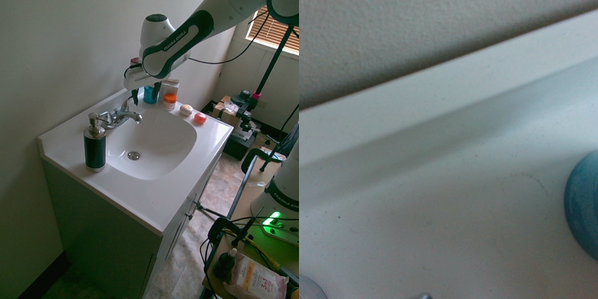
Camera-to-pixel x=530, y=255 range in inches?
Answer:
About 8.3 in.
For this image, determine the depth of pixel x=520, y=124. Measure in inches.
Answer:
About 9.0 in.
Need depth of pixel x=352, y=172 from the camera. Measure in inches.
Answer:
About 8.3 in.
